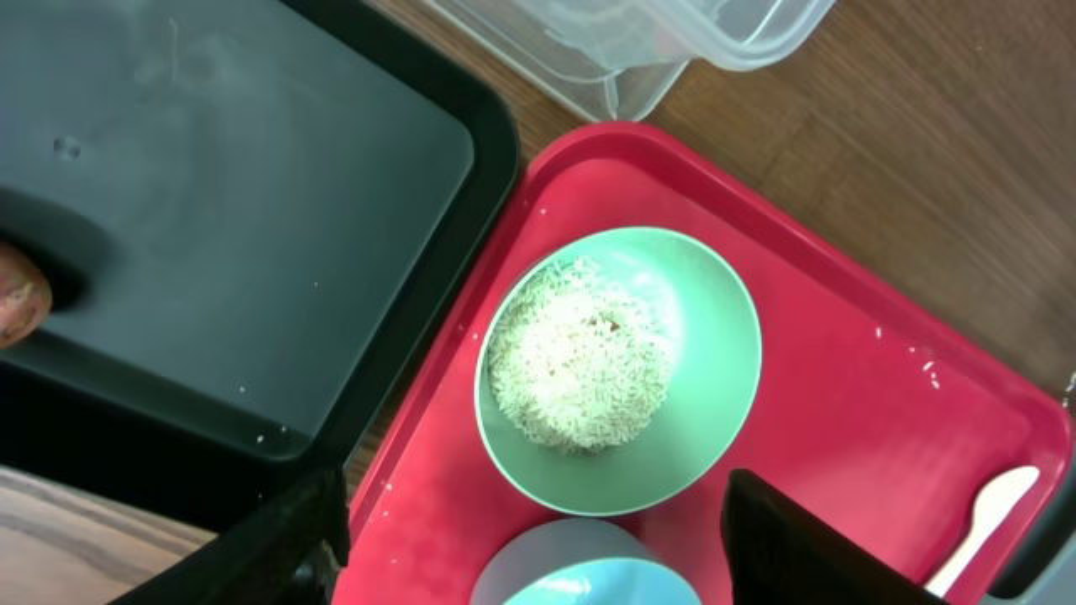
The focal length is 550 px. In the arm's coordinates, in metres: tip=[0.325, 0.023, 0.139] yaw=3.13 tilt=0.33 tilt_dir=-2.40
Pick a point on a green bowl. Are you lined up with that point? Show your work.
Green bowl: pixel (663, 263)
Spot straight below the gripper: (456, 311)
Offset right in the image ≈ 0.087 m
Offset up in the image ≈ 0.019 m
Image right, in the arm's axes = (cos(yaw), sin(yaw)) = (cos(3.13), sin(3.13)) = (-1.000, 0.012)
Image up, in the arm's axes = (-sin(yaw), cos(yaw)) = (-0.012, -1.000)
Move = offset right * image right + offset up * image up = 0.087 * (-1.000, 0.012) + 0.019 * (-0.012, -1.000) = (-0.087, -0.018) m
Target = tip + move = (0.325, 0.023) + (-0.087, -0.018) = (0.238, 0.005) m
Length of the move = sqrt((-0.087)^2 + (-0.018)^2) = 0.089 m
Lined up (within 0.02 m)? 0.089 >= 0.02, so no
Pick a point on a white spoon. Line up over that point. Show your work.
White spoon: pixel (1002, 493)
Spot straight below the gripper: (456, 311)
Offset right in the image ≈ 0.344 m
Offset up in the image ≈ -0.139 m
Image right, in the arm's axes = (cos(yaw), sin(yaw)) = (cos(3.13), sin(3.13)) = (-1.000, 0.012)
Image up, in the arm's axes = (-sin(yaw), cos(yaw)) = (-0.012, -1.000)
Move = offset right * image right + offset up * image up = 0.344 * (-1.000, 0.012) + (-0.139) * (-0.012, -1.000) = (-0.342, 0.143) m
Target = tip + move = (0.325, 0.023) + (-0.342, 0.143) = (-0.017, 0.166) m
Length of the move = sqrt((-0.342)^2 + 0.143^2) = 0.371 m
Lined up before the move (within 0.02 m)? 0.371 >= 0.02, so no
